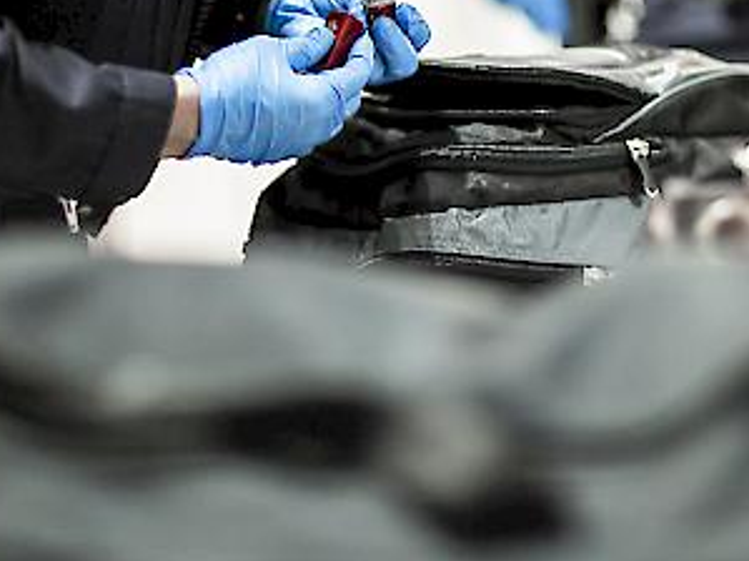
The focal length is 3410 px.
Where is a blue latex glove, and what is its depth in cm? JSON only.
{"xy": [276, 96], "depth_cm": 239.4}
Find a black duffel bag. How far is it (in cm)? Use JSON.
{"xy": [532, 161], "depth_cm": 247.7}
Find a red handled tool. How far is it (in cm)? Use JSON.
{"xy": [374, 8], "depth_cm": 249.7}
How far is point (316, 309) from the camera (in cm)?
152.1
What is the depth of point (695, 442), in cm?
147.0
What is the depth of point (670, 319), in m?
1.484
